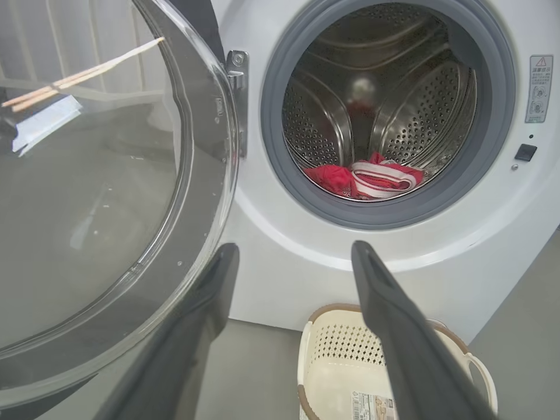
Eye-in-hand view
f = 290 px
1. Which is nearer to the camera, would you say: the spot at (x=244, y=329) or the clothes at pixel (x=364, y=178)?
The clothes at pixel (x=364, y=178) sits closer.
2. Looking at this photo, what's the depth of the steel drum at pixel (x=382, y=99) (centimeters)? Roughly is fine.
Roughly 70 centimeters from the viewpoint.
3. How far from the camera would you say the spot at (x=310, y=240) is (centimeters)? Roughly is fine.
51 centimeters.
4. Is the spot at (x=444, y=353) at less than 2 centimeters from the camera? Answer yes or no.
no
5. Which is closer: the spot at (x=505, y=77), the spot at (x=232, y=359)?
That's the spot at (x=505, y=77).
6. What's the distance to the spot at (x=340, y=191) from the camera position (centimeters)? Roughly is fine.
55 centimeters.
